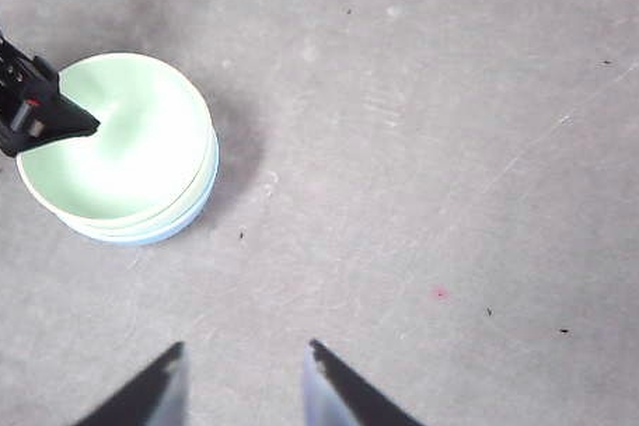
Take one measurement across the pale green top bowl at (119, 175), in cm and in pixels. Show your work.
Actual span ≈ 12.6 cm
Edge pixels: (80, 217), (160, 61)
Span in pixels = √((160 - 80)² + (217 - 61)²) = 175 px
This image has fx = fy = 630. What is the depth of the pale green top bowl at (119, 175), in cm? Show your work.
Distance = focal length × actual span / span in pixels = 630 × 12.6 / 175 = 45.4 cm
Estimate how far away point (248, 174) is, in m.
0.521
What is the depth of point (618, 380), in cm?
44.5
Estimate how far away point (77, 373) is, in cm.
47.0
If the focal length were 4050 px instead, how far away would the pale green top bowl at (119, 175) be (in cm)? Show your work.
Distance = focal length × actual span / span in pixels = 4050 × 12.6 / 175 = 291.6 cm
